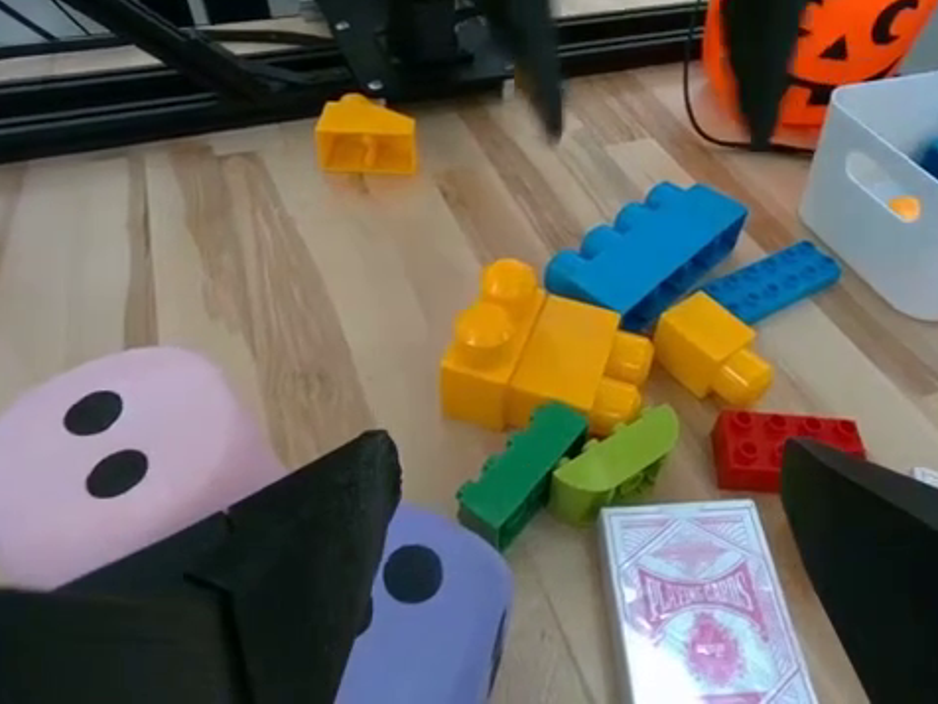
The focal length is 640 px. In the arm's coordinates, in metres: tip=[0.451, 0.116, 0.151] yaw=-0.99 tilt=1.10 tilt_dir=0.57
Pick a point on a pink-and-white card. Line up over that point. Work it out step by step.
Pink-and-white card: pixel (708, 637)
Where the gripper would land: below the image
Error right in the image: about 0.059 m
Error up in the image: about 0.021 m
Image right, in the arm's axes = (cos(yaw), sin(yaw)) = (cos(-0.99), sin(-0.99)) = (0.549, -0.836)
Image up, in the arm's axes = (-sin(yaw), cos(yaw)) = (0.836, 0.549)
Move = error right * image right + error up * image up = 0.059 * (0.549, -0.836) + 0.021 * (0.836, 0.549) = (0.050, -0.038) m
Goal = tip + move = (0.451, 0.116) + (0.050, -0.038) = (0.501, 0.078) m
Length of the move = sqrt(0.050^2 + (-0.038)^2) = 0.063 m
Lined up before the move (within 0.02 m)? 0.063 >= 0.02, so no
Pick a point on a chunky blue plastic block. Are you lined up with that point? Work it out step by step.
Chunky blue plastic block: pixel (641, 259)
Where the gripper would land: below the image
Error right in the image: about 0.053 m
Error up in the image: about 0.213 m
Image right, in the arm's axes = (cos(yaw), sin(yaw)) = (cos(-0.99), sin(-0.99)) = (0.549, -0.836)
Image up, in the arm's axes = (-sin(yaw), cos(yaw)) = (0.836, 0.549)
Move = error right * image right + error up * image up = 0.053 * (0.549, -0.836) + 0.213 * (0.836, 0.549) = (0.207, 0.073) m
Goal = tip + move = (0.451, 0.116) + (0.207, 0.073) = (0.658, 0.189) m
Length of the move = sqrt(0.207^2 + 0.073^2) = 0.219 m
Lined up (within 0.02 m)? 0.219 >= 0.02, so no
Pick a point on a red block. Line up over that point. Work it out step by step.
Red block: pixel (751, 434)
Where the gripper would land: below the image
Error right in the image: about 0.095 m
Error up in the image: about 0.110 m
Image right, in the arm's axes = (cos(yaw), sin(yaw)) = (cos(-0.99), sin(-0.99)) = (0.549, -0.836)
Image up, in the arm's axes = (-sin(yaw), cos(yaw)) = (0.836, 0.549)
Move = error right * image right + error up * image up = 0.095 * (0.549, -0.836) + 0.110 * (0.836, 0.549) = (0.144, -0.019) m
Goal = tip + move = (0.451, 0.116) + (0.144, -0.019) = (0.595, 0.097) m
Length of the move = sqrt(0.144^2 + (-0.019)^2) = 0.145 m
Lined up before the move (within 0.02 m)? 0.145 >= 0.02, so no
